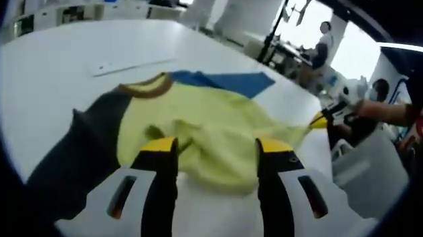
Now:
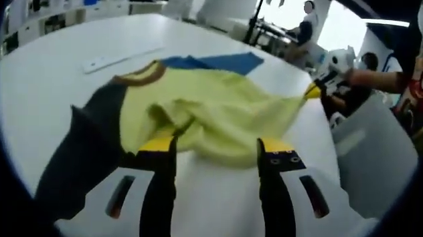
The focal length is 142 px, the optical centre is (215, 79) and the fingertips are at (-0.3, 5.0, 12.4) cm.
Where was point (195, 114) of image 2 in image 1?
[194, 137]
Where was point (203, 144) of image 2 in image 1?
[198, 170]
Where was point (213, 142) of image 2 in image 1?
[209, 169]
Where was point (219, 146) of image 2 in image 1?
[215, 173]
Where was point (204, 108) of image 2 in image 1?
[204, 132]
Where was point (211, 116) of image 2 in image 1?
[211, 141]
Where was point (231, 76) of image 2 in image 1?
[238, 98]
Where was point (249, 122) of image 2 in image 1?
[249, 150]
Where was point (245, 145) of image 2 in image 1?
[243, 175]
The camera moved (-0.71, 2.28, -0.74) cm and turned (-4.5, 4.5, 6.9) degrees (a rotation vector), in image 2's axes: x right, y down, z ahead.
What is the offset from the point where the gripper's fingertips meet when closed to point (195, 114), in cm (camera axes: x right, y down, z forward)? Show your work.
Same point in image 1: (194, 137)
Lens distortion: too large to triangulate
Depth by eye ≈ 20.0 cm
Right of the camera = (x - centre x) × depth / focal length = (195 - 215) × 20.0 / 142 = -2.8 cm
Down from the camera = (y - centre y) × depth / focal length = (114 - 79) × 20.0 / 142 = 4.9 cm
From the fingertips = (right, down, depth) - fingertips = (-2.8, 4.9, 20.0) - (-0.3, 5.0, 12.4) = (-2.5, -0.1, 7.6) cm
Would closing now pinch that exact spot? no
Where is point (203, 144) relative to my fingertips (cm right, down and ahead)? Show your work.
Same point in image 1: (198, 170)
Lens distortion: too large to triangulate
Depth by eye ≈ 18.0 cm
Right of the camera ≈ -1.7 cm
Down from the camera ≈ 9.0 cm
From the fingertips = (right, down, depth) - fingertips = (-1.7, 9.0, 18.0) - (-0.3, 5.0, 12.4) = (-1.4, 4.0, 5.6) cm
Would closing now pinch that exact spot? no
